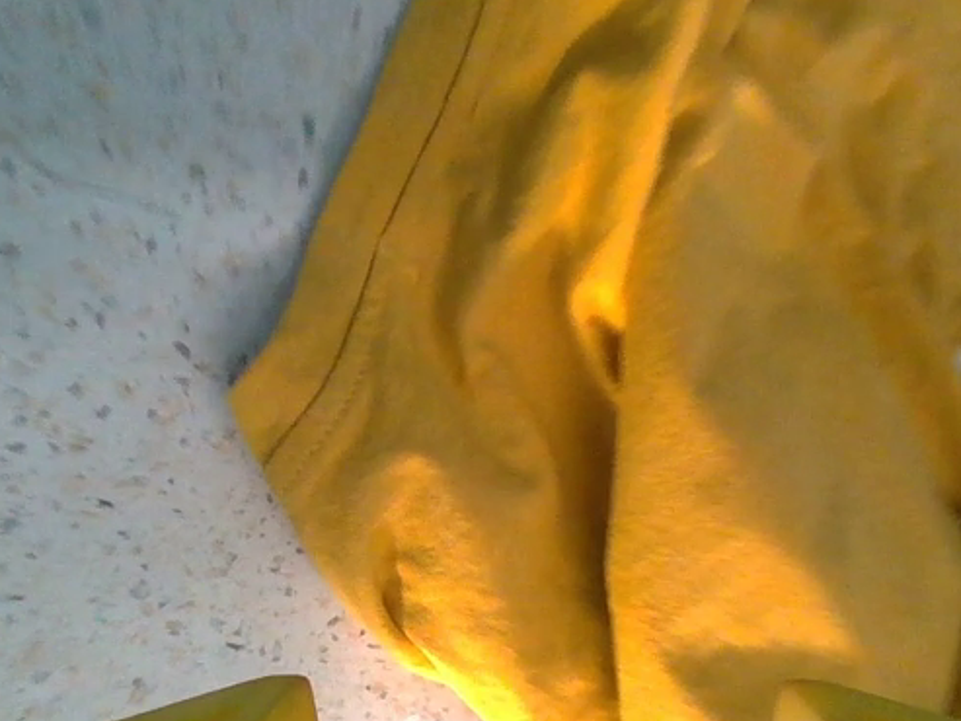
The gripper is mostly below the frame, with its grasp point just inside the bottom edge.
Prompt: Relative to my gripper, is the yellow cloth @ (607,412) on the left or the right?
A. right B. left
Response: A

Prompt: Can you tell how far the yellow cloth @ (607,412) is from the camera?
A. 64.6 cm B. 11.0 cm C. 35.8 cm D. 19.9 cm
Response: D

